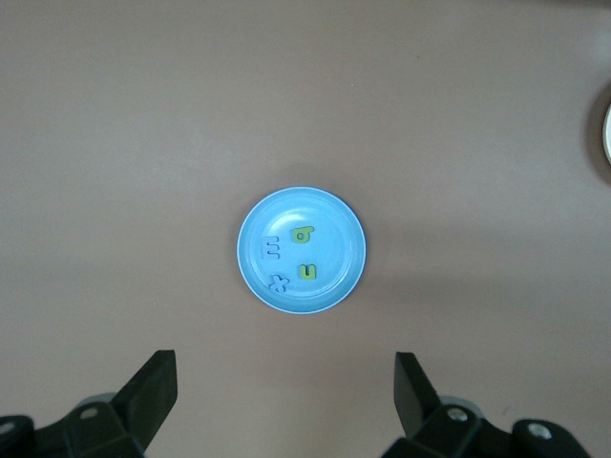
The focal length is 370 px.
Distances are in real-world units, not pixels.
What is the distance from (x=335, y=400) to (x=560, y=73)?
2.090 ft

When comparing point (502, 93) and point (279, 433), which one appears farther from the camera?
point (279, 433)

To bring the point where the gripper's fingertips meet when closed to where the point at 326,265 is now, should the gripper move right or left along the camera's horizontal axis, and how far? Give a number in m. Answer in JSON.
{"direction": "right", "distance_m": 0.039}

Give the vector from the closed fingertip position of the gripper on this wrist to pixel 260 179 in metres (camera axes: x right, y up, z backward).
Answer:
(-0.067, 0.147, -0.426)

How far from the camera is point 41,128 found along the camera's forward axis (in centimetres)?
58.1

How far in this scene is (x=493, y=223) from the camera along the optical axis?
0.597 metres

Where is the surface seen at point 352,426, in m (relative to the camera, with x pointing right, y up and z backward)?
(0.076, -0.333, -0.634)

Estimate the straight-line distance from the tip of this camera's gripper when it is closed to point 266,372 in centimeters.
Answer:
49.5

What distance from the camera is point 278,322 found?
61.4cm

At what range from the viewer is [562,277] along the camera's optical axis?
1.992ft

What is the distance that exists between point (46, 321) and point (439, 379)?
66.9cm

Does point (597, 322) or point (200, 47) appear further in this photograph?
point (597, 322)

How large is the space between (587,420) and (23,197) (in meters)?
1.015

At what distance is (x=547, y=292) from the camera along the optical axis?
0.610 metres

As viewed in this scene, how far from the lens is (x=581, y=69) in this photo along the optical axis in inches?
22.33

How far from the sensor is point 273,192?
59.3 cm

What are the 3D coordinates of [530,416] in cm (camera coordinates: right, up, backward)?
(38.2, -31.6, -63.1)

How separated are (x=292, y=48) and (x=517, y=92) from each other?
0.357 m

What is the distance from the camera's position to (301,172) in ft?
1.933

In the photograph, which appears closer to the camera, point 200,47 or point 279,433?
point 200,47

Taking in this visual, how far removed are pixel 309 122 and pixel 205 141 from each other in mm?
167

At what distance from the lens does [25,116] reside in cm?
57.9

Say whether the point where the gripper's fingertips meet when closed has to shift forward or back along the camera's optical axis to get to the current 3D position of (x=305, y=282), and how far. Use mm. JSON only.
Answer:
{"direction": "forward", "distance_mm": 438}

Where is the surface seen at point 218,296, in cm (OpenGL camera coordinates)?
(-14.9, -10.4, -61.0)

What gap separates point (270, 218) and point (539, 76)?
1.553 ft
